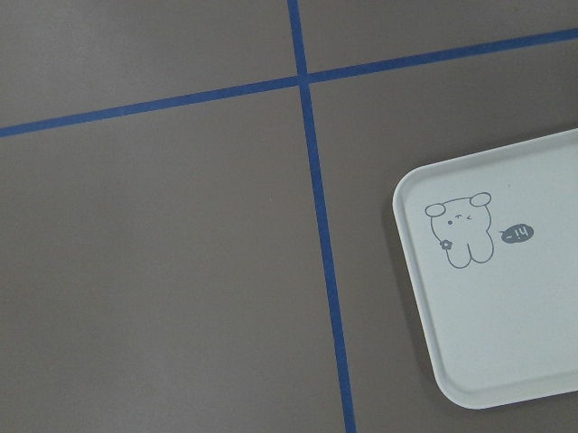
Tell me how far it is between the surface at (230,340) and the surface at (435,402).
1. 23.3 in
2. 7.8 in
3. 4.5 in
4. 13.5 in
2
Give the depth of the surface at (230,340) relative to the camera.
1. 26.4 in
2. 71.7 in
3. 43.5 in
4. 16.0 in
4
What's the camera's distance to the surface at (472,377)?
1. 14.9 in
2. 7.4 in
1
In this picture, how far from the camera is the surface at (435,402)?
1. 27.2 in
2. 15.1 in
3. 49.1 in
4. 8.4 in
2
